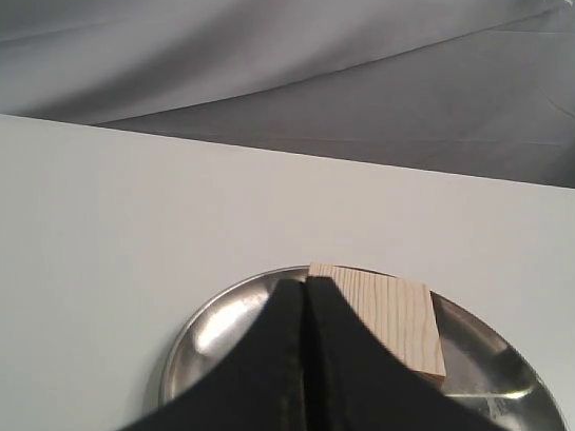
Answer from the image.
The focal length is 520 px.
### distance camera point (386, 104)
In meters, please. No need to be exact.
Close to 1.06 m.

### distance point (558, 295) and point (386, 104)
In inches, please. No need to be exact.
Approximately 26 in.

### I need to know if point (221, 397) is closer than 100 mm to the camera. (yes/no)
yes

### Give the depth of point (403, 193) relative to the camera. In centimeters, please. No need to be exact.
It's 62 cm away.

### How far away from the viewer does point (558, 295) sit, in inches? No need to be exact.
Roughly 19 in from the viewpoint.

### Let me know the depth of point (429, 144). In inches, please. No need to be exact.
I'd estimate 44 in.

